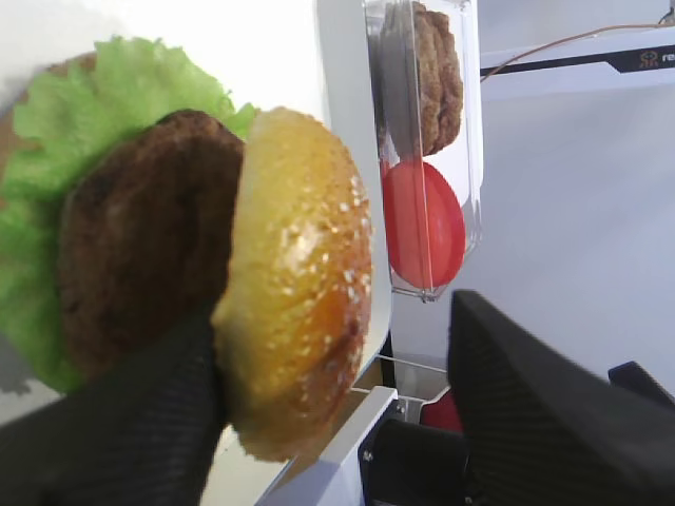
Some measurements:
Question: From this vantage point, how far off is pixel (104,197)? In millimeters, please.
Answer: 126

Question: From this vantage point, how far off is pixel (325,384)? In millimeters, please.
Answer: 111

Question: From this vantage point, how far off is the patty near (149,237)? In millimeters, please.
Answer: 134

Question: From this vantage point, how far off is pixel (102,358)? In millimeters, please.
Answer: 127

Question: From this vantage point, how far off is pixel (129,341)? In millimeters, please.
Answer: 130

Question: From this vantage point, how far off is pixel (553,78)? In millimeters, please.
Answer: 1003

